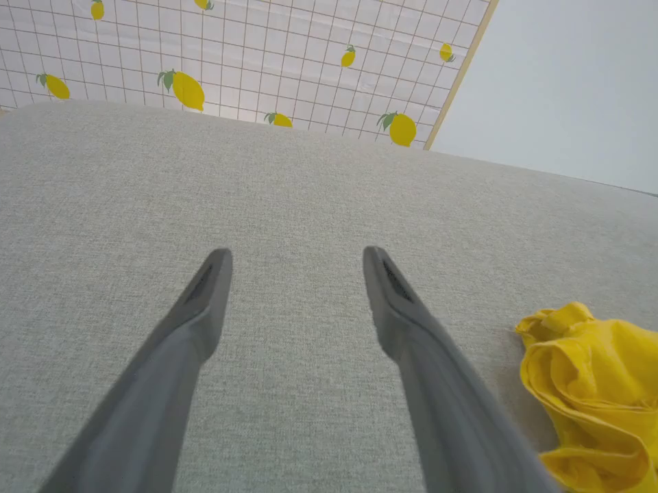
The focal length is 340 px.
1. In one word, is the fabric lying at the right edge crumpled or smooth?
Crumpled
2. Looking at this photo, what's the depth of the garment located at (622,390)?
18.5 cm.
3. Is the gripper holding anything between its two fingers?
No, nothing
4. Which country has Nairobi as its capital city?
Kenya
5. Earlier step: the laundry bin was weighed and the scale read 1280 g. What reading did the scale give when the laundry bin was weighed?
1280 g
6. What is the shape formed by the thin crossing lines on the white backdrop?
Squares in a grid
7. Estimate the real-world distance between the garment located at (622,390) and point (625,158).
154.3 cm.
